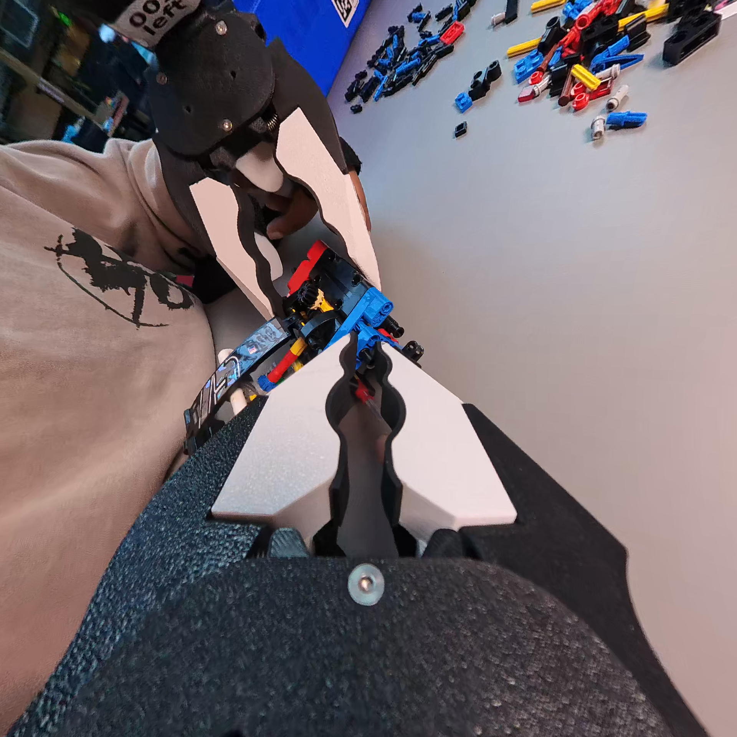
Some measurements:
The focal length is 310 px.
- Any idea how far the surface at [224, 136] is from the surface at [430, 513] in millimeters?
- 206 millimeters
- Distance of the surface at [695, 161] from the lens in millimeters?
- 131 millimeters
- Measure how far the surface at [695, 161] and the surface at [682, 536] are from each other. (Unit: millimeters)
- 149 millimeters
